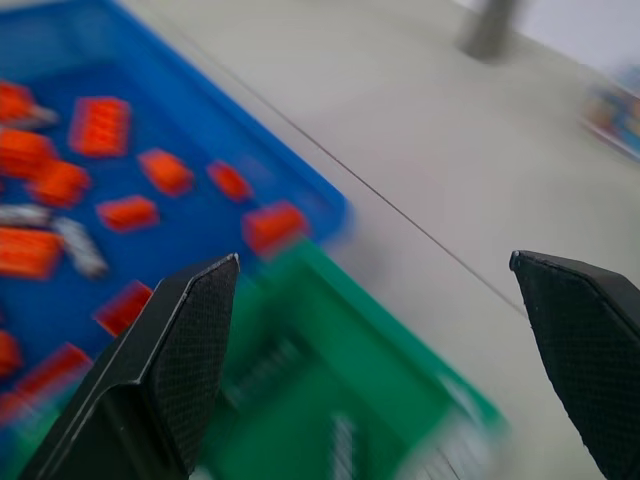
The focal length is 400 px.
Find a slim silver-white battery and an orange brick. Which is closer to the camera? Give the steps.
Slim silver-white battery: at (87, 260), depth ≈ 25.1 cm
Orange brick: at (165, 170), depth ≈ 29.9 cm
Depths: 25.1 < 29.9
Closer to the camera: slim silver-white battery
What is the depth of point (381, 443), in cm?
20.2
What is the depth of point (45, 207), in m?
0.280
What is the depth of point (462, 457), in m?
0.183
